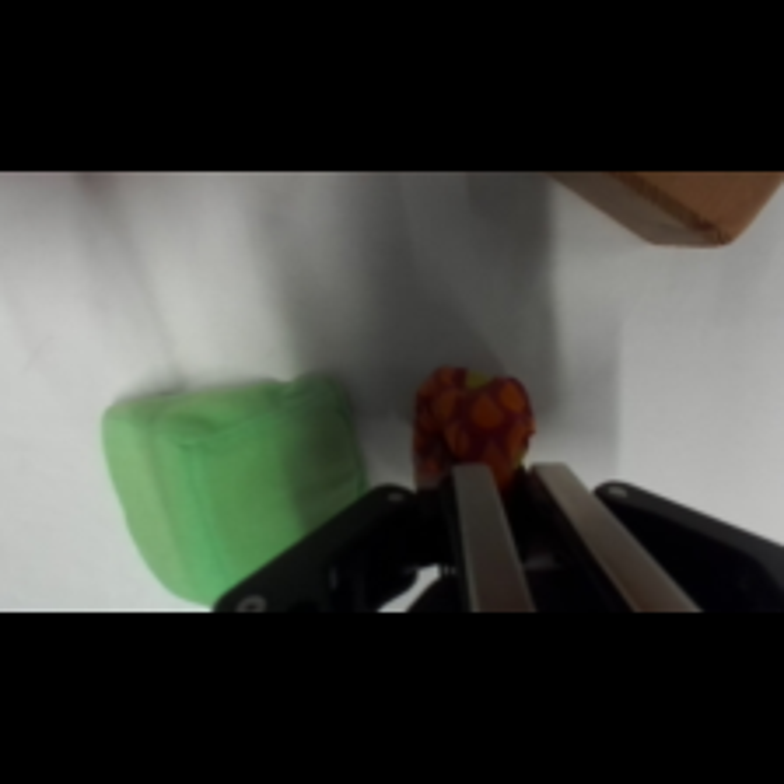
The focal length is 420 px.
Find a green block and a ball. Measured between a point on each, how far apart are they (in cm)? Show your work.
Green block: at (236, 481), depth ≈ 14.2 cm
Ball: at (470, 421), depth ≈ 12.9 cm
Gap across the image ≈ 7.9 cm
Depth gap = 14.2 − 12.9 = 1.3 cm
Straight-line distance = √(gap across the image² + depth gap²) = √(7.9² + 1.3²) = 8.0 cm
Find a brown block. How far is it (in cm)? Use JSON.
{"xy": [691, 201], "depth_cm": 11.6}
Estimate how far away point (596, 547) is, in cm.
8.2
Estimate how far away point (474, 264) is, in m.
0.156
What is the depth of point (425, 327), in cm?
16.4
